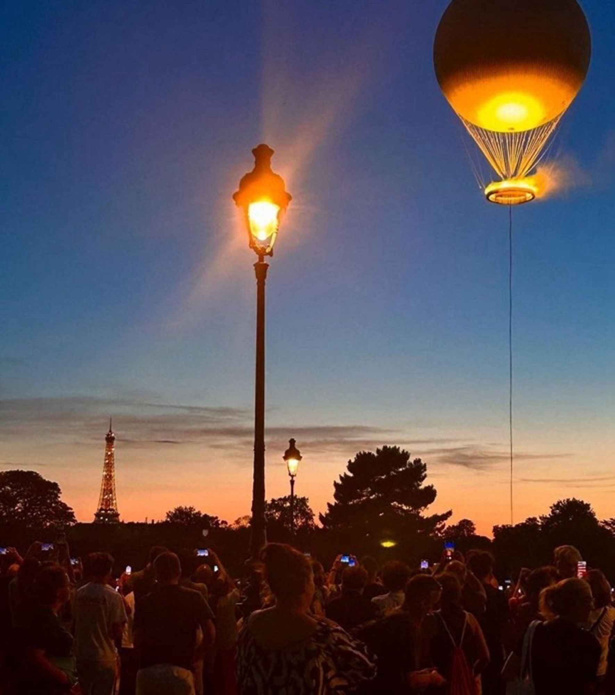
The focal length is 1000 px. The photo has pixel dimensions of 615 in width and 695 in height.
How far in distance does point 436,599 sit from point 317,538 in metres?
59.4

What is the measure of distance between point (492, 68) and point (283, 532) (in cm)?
5349

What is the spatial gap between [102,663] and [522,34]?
14415 millimetres

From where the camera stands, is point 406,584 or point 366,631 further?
point 406,584

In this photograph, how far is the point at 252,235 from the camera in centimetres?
1058

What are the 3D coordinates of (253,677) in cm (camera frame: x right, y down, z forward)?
(-28, 173, 522)

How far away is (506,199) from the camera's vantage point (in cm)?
2484

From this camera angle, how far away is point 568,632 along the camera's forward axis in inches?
245

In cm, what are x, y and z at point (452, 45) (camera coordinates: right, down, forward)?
(285, -595, 1959)

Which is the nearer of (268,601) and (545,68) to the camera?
(268,601)

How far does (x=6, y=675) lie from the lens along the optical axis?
693 cm

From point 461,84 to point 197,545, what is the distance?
28.7 meters

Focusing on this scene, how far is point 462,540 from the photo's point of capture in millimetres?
58062

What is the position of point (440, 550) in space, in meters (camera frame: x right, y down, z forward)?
(7.15, 10.96, 53.72)

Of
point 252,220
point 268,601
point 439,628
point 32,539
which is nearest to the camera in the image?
point 268,601

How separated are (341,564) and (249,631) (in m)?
10.8

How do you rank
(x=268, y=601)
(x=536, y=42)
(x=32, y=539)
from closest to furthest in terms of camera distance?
(x=268, y=601), (x=536, y=42), (x=32, y=539)

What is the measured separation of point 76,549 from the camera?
1917 inches

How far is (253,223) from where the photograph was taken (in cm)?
1053

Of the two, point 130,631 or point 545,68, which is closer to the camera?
point 130,631

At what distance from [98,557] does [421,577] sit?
400 centimetres

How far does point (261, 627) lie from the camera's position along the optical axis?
5238 millimetres

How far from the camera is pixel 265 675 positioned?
203 inches
